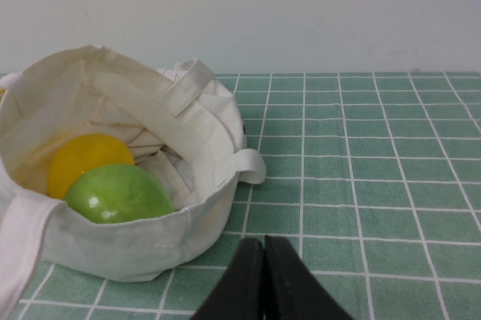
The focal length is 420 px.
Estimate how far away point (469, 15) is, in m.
0.513
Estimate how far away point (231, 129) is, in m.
0.373
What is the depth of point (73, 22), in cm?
54.8
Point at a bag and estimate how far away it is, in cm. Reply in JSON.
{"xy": [85, 92], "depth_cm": 35.3}
